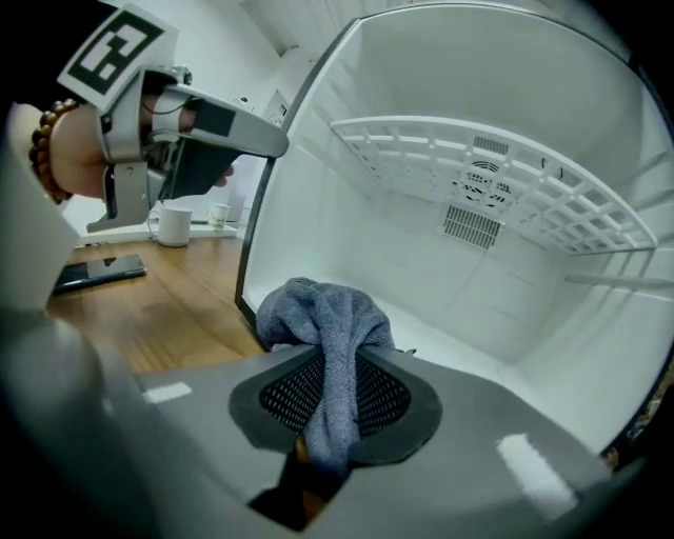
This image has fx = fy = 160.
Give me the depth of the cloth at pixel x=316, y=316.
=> 0.101 metres
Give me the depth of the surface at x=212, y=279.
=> 0.252 metres
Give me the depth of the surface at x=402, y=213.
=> 0.270 metres
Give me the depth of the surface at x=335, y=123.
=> 0.140 metres
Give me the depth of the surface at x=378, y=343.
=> 0.103 metres
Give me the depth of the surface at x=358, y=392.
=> 0.088 metres
